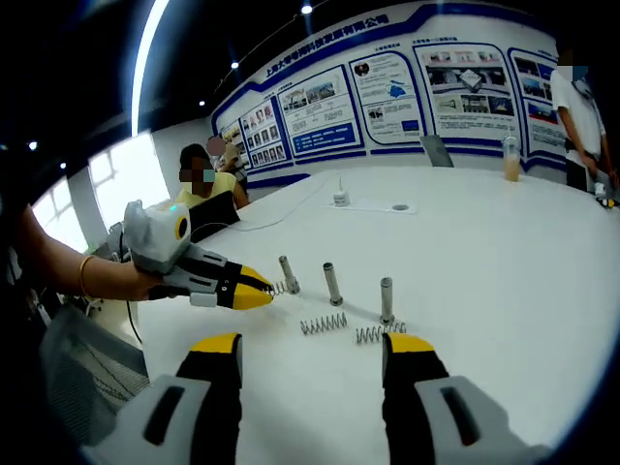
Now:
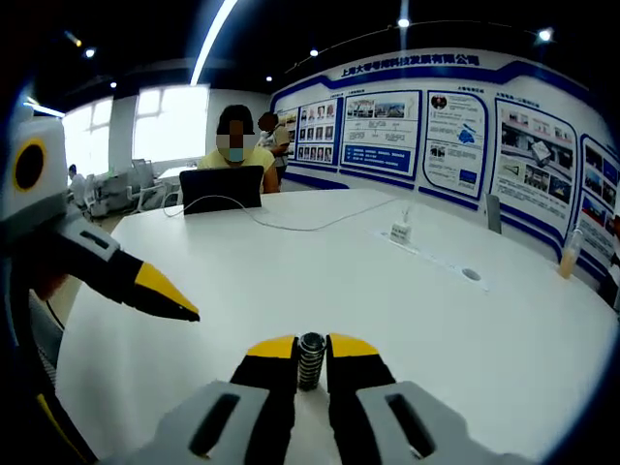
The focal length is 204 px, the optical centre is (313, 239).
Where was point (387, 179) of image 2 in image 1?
[340, 155]
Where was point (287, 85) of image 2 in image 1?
[220, 103]
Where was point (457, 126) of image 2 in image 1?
[385, 84]
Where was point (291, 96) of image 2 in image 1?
[227, 111]
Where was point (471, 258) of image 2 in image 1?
[404, 195]
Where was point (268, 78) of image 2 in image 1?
[201, 103]
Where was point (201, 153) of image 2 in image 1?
[165, 197]
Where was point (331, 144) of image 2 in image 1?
[280, 142]
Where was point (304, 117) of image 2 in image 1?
[246, 126]
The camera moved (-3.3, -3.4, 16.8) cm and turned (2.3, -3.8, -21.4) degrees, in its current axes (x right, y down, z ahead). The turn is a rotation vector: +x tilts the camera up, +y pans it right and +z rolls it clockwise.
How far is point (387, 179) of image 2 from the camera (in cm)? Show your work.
Same point in image 1: (340, 155)
Lens distortion: small
Without the rotation = (340, 155) rotated by (-2.3, 3.8, 21.4) degrees = (381, 181)
Disparity in x = 381 - 387 = -6 px, too small to triangulate
Depth ≈ 228.3 cm
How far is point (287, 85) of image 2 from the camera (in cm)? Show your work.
Same point in image 1: (220, 103)
Lens distortion: too large to triangulate
Depth ≈ 342.9 cm
